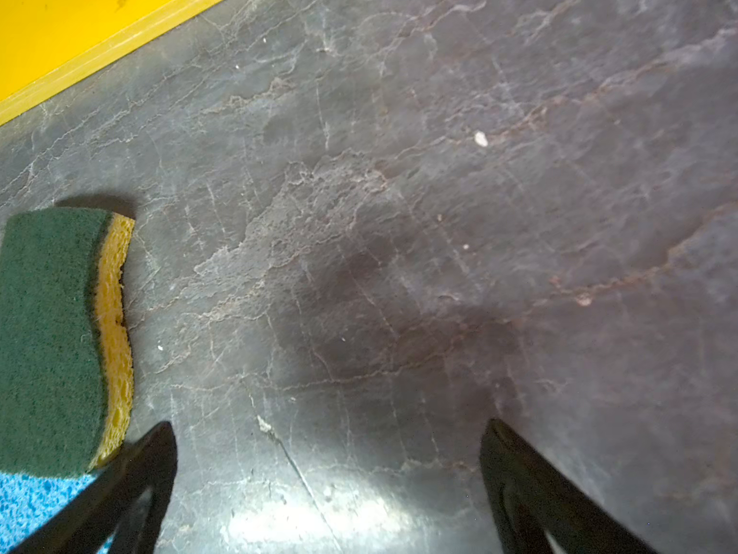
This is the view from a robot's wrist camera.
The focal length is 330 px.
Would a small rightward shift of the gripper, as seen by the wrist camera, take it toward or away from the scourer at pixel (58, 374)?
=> away from
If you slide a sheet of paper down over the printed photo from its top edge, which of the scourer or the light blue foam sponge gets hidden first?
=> the scourer
